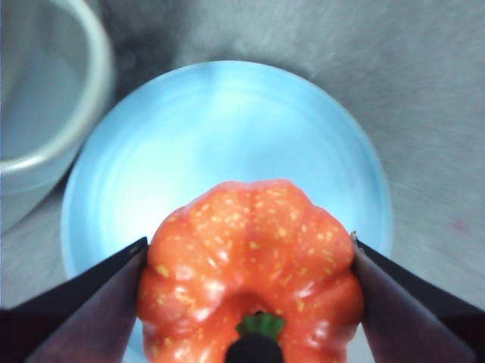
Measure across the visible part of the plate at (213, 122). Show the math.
Physical span ≈ 19.1 cm
Edges: (71, 174), (375, 152)
Span in the image = √((375 - 71)² + (174 - 152)²) = 305 px
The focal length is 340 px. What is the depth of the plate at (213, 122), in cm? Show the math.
Depth = focal length × physical span / span in the image = 340 × 19.1 / 305 = 21.3 cm
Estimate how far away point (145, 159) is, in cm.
23.0
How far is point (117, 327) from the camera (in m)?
0.102
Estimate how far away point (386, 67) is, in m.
0.257
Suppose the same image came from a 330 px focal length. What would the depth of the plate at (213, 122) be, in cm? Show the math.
Depth = focal length × physical span / span in the image = 330 × 19.1 / 305 = 20.7 cm
